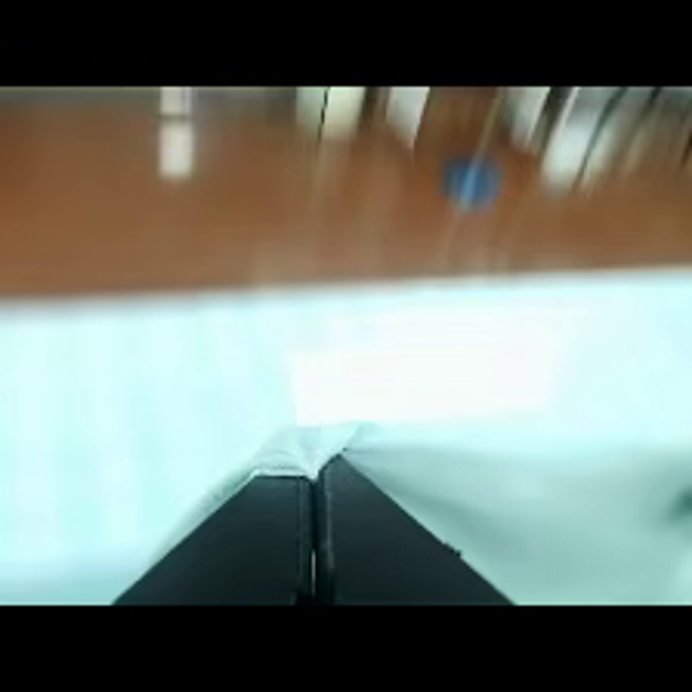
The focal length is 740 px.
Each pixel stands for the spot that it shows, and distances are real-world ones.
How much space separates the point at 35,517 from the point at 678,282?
95.3 centimetres

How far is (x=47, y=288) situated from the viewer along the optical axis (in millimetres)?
901

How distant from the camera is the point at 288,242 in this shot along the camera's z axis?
103.7 cm

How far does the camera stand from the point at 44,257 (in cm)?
94.0

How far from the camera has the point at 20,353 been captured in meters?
0.829

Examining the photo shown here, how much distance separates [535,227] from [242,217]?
458 millimetres

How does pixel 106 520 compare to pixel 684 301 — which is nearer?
pixel 106 520

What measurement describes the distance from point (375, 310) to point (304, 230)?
177 millimetres

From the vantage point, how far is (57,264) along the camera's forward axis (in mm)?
935

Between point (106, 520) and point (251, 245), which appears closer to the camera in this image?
point (106, 520)

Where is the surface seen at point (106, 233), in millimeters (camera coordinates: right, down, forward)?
(-288, -166, 989)

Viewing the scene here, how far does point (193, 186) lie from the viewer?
1.086 m

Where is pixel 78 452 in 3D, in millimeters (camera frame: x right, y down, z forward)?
(-249, 97, 757)

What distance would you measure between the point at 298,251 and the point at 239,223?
3.73 inches

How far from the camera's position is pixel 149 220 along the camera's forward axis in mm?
1021

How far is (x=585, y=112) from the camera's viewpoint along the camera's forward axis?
1.387 metres

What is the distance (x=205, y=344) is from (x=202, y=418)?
0.367ft

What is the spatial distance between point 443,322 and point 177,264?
35.7 centimetres

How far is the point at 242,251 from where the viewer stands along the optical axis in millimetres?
1008

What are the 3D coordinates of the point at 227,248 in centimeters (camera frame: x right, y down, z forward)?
(-13.0, -14.8, 100.9)

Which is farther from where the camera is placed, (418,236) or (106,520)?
(418,236)
